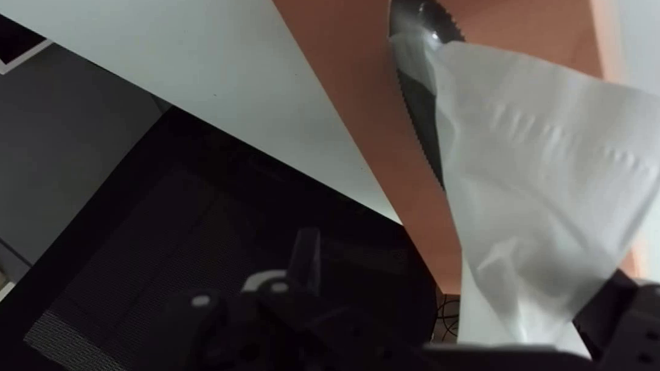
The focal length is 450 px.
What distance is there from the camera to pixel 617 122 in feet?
0.392

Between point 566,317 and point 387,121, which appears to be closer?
point 566,317

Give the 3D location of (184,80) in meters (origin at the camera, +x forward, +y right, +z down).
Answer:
(0.436, -0.137, -0.099)

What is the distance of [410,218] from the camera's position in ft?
0.832

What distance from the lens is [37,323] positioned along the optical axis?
0.548m

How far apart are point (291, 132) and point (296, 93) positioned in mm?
50

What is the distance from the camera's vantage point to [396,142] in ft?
0.714

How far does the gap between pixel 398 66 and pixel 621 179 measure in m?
0.097

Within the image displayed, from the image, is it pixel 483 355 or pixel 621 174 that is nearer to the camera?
pixel 483 355

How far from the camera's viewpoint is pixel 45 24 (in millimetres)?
460

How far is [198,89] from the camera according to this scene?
438 mm

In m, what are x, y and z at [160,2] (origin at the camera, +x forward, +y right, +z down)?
(0.379, -0.138, -0.150)

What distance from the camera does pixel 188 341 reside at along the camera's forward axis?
9.4 centimetres

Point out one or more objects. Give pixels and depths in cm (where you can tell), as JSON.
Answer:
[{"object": "orange tissue box", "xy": [341, 48], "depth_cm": 19.3}, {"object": "white tissue", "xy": [523, 172]}]

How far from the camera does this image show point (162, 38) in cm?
40.8

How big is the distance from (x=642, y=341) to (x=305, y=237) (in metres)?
0.095

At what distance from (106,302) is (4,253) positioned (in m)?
0.733

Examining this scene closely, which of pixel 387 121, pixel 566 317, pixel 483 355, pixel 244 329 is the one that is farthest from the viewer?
pixel 387 121
